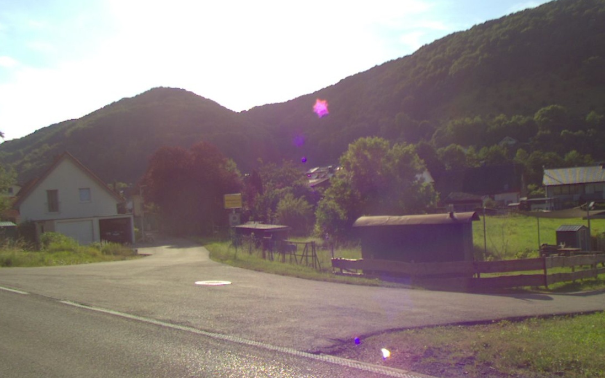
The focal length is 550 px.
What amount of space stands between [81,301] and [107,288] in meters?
2.49

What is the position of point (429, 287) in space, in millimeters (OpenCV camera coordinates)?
(3303, 2487, 14074)

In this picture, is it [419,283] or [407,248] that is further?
[407,248]

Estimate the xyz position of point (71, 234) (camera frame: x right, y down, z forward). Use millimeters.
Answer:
(-17562, 3398, 42261)

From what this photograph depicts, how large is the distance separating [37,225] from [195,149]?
1788 cm

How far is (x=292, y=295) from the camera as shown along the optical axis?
1094 centimetres

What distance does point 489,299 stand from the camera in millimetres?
11956

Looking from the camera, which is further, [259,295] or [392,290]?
[392,290]

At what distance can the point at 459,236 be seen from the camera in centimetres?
1617

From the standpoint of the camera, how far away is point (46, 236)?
37.9 meters

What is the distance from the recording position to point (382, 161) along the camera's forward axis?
148ft

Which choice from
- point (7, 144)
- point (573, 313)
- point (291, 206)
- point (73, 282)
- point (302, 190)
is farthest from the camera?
point (302, 190)

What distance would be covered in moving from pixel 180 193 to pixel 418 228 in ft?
141

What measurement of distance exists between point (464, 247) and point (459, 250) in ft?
0.54

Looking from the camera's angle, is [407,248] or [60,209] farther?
[60,209]

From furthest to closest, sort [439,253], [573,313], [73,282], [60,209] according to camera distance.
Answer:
[60,209] > [439,253] > [73,282] > [573,313]

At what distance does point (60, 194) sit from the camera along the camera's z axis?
5135 centimetres

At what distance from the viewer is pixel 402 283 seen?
15910 mm

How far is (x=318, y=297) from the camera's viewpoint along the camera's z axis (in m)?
11.0

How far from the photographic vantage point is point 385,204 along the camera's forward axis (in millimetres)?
42449

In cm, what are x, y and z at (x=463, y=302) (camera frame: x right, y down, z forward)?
(334, 227, 1122)

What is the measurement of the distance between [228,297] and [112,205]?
4589 cm

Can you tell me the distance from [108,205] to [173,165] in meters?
9.05
